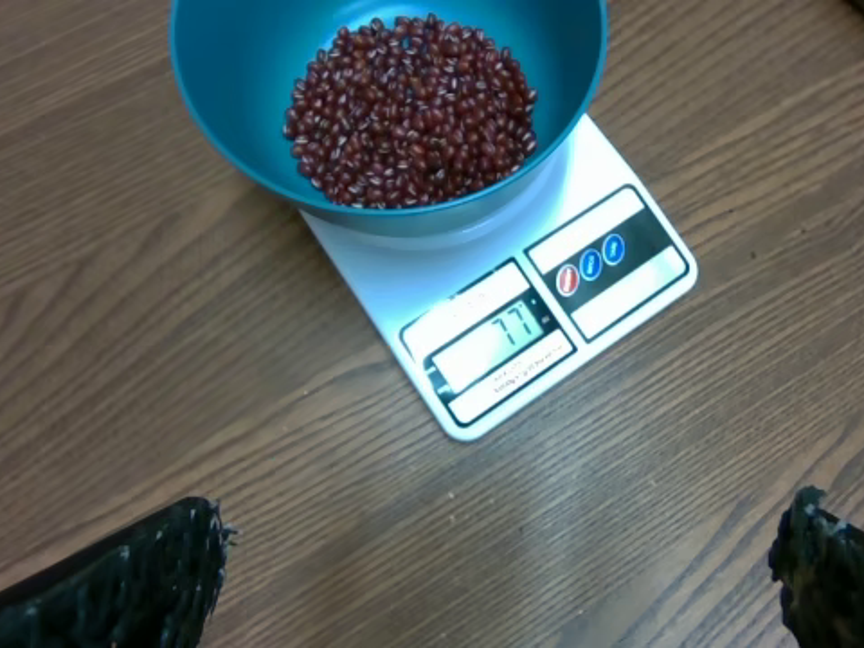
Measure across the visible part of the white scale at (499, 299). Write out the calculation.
Actual size ≈ 15.1 cm
Edges: (380, 334), (629, 168)
Size in the image = √((629 − 380)² + (334 − 168)²) = 299 px
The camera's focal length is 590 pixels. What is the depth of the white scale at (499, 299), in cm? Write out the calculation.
Depth = focal length × actual size ÷ size in the image = 590 × 15.1 ÷ 299 = 29.8 cm
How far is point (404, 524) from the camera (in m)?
0.276
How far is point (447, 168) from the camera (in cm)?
26.4
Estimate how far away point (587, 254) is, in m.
0.292
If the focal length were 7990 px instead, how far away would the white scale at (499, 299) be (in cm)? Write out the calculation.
Depth = focal length × actual size ÷ size in the image = 7990 × 15.1 ÷ 299 = 403.5 cm
